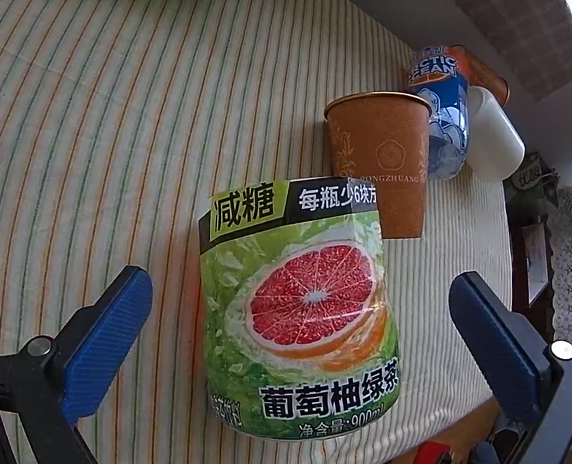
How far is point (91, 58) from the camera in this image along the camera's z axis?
5.66 inches

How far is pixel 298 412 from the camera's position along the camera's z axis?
0.371ft

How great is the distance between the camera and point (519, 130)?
23.62 inches

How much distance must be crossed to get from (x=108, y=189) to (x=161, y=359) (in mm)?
82

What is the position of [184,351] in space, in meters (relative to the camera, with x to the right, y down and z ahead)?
(-0.049, 0.060, 0.164)

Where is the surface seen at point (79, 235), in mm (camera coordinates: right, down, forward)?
(-90, 5, 139)

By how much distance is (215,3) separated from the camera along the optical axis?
192 millimetres

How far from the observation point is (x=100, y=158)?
0.15 m

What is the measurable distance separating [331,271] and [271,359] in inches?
1.44

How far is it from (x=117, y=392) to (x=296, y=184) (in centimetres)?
12.4

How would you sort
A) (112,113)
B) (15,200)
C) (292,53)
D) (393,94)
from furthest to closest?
(292,53), (393,94), (112,113), (15,200)

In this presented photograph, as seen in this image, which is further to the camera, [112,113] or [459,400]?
[459,400]

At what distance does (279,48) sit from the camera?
22.3cm

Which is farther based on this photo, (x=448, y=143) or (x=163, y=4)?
(x=448, y=143)

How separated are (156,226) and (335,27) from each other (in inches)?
8.85

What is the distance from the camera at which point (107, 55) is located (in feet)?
0.49

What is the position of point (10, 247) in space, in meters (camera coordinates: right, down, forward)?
(-0.115, 0.012, 0.119)

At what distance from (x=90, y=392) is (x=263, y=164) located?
0.521 feet

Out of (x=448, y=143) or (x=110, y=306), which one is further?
(x=448, y=143)

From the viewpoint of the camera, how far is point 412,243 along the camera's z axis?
291 millimetres

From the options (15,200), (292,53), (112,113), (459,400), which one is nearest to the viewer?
(15,200)

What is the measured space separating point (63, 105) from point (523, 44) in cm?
51.5

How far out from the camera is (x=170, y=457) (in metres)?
0.15
